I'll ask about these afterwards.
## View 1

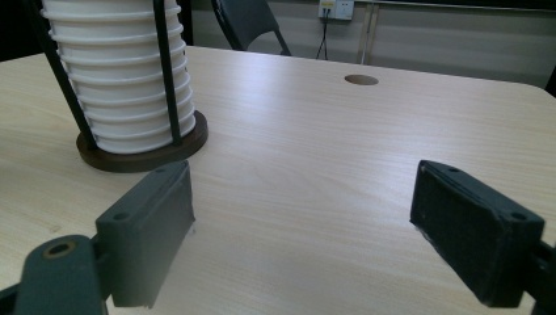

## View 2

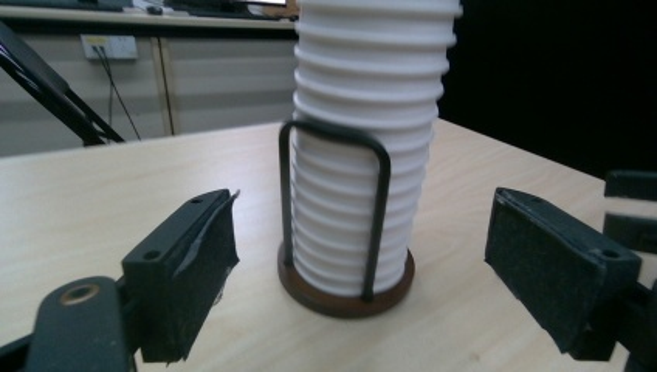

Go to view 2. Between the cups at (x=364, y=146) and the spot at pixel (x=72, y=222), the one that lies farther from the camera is the spot at pixel (x=72, y=222).
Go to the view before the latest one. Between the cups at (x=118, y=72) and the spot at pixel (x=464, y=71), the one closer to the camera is the cups at (x=118, y=72).
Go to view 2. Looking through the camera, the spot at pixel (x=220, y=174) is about 39.5 cm away.
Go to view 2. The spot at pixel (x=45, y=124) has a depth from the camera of 127.0 cm.
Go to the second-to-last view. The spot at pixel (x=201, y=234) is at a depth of 16.9 cm.
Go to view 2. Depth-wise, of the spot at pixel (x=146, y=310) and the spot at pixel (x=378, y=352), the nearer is the spot at pixel (x=146, y=310).
